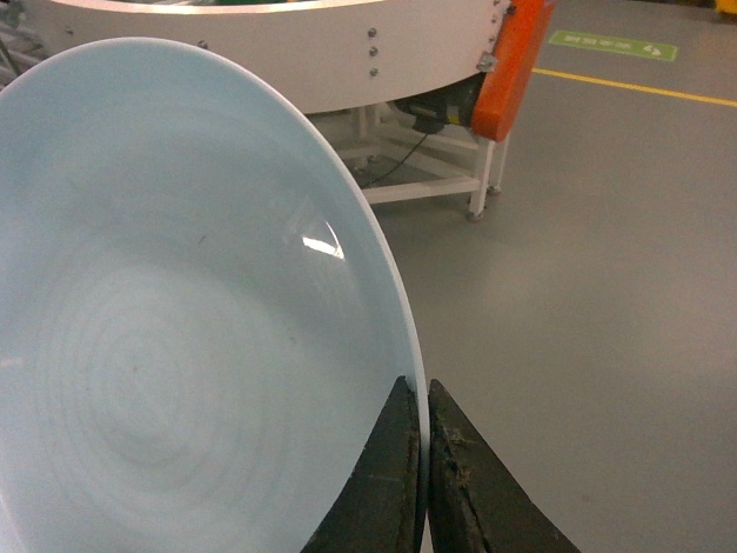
<question>Compare the point at (x=477, y=508) with the blue tray @ (x=166, y=324): which one is closer to the camera?</question>
<answer>point at (x=477, y=508)</answer>
<question>Compare the point at (x=47, y=25) with the point at (x=225, y=210): which one is closer to the camera?</question>
<answer>point at (x=225, y=210)</answer>
<question>Estimate, in the real 3D scene, the distance from the blue tray @ (x=166, y=324) to the point at (x=47, y=25). [millimetres] No need to be exact.</question>
<answer>1480</answer>
<question>How far back from the lens is the point at (x=47, y=217) (millimetres)? No need to be exact.</question>
<answer>147</answer>
<question>camera to the point at (x=18, y=165) distance pls
[millimetres] No need to be exact.</question>
<answer>143</answer>
<question>From the point at (x=47, y=217), how far is the point at (x=18, y=165) (millimetres)? No need to be exact.</question>
<answer>17</answer>
<question>How far away from the viewer does the point at (x=19, y=152) sit (millimetres)? No need to be exact.</question>
<answer>141</answer>
<question>How far into the scene is the point at (x=220, y=211), counting from the camera (millimetres)? No need to be exact.</question>
<answer>129</answer>
